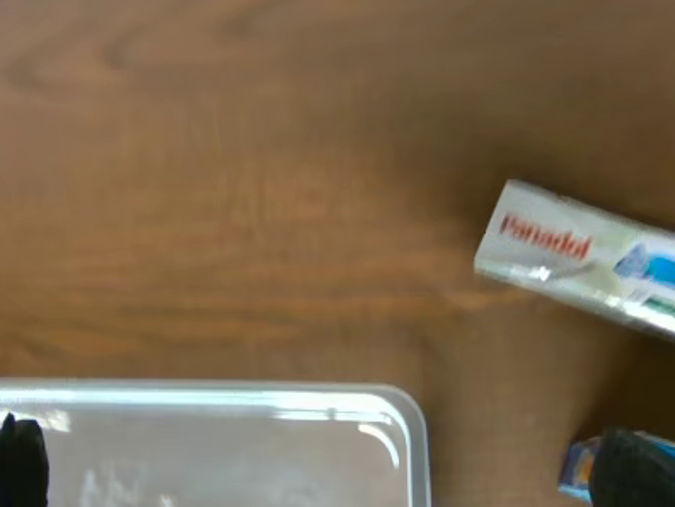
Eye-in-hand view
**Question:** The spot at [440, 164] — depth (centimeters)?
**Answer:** 36.9 cm

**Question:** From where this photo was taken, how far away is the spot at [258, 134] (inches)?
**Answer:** 15.8 in

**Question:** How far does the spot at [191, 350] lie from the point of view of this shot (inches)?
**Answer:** 14.2 in

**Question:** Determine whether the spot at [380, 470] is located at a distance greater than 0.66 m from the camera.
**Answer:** Nope

